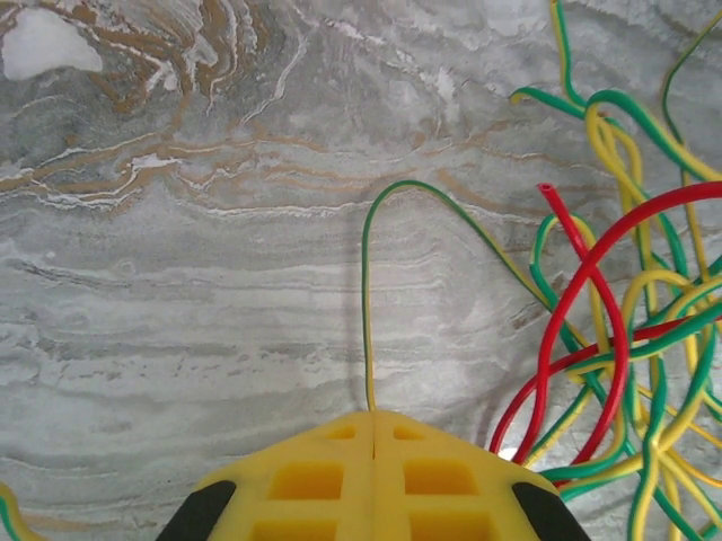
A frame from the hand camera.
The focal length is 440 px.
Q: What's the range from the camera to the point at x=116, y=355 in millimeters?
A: 105 millimetres
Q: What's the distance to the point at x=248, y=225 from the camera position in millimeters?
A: 115 millimetres
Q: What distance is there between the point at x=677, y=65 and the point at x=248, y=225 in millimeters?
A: 156 millimetres
